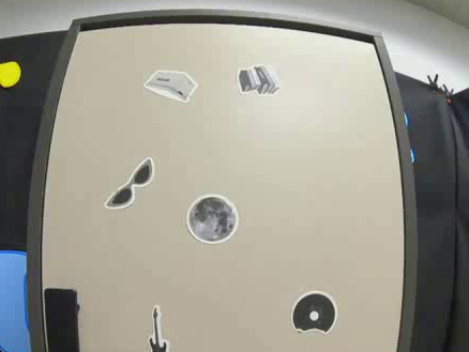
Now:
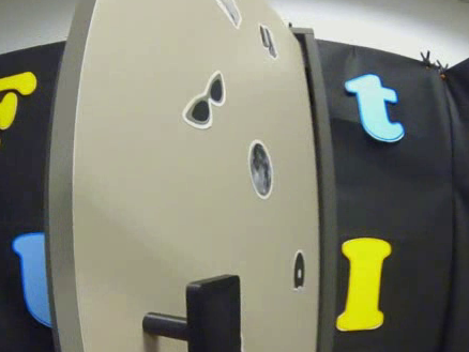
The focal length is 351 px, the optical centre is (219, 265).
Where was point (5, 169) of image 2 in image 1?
out of view
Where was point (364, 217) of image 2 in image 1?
hidden
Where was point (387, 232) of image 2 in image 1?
hidden
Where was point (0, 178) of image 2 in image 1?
out of view
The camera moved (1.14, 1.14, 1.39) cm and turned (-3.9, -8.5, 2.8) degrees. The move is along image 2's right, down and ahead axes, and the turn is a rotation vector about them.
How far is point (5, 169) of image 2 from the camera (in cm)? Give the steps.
Match in image 1: out of view, so can't triangulate
Estimated depth ≈ 67.6 cm
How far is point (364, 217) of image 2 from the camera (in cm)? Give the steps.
Match in image 1: hidden, so can't triangulate
Estimated depth ≈ 77.3 cm
